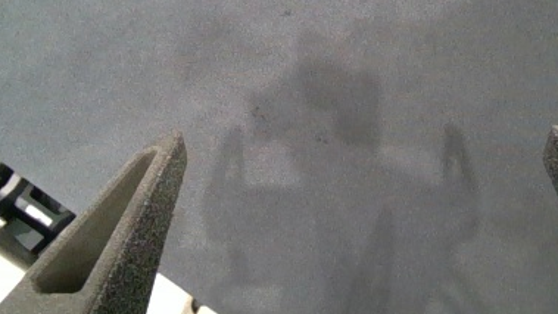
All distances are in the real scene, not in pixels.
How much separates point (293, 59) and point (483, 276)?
5.42 inches

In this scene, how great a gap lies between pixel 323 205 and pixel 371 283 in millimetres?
46

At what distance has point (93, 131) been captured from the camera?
0.233 metres

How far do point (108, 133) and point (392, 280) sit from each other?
0.152m

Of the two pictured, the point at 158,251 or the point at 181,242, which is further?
the point at 181,242

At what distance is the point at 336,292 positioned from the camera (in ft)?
0.762

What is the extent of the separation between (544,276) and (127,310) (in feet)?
0.671

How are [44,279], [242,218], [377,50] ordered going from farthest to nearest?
[242,218] → [377,50] → [44,279]

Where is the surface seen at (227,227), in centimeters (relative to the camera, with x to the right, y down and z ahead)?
(-2.4, 3.4, 23.3)

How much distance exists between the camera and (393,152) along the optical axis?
0.716 feet

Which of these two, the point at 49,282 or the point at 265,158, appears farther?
the point at 265,158

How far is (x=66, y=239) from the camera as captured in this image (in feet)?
0.295

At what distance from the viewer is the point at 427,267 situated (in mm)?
225

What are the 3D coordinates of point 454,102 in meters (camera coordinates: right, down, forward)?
(0.080, -0.025, 0.211)

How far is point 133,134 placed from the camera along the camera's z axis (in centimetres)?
23.1

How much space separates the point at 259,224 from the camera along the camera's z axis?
231 millimetres

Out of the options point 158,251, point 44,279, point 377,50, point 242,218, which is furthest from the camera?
point 242,218

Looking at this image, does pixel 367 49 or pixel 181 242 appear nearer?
pixel 367 49

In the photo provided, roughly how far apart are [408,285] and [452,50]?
4.44 inches

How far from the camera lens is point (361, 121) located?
0.218m

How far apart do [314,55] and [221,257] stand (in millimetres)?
106

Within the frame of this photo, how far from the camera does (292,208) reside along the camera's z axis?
0.748 feet

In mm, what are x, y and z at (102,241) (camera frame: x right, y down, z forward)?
(-33, 16, 94)
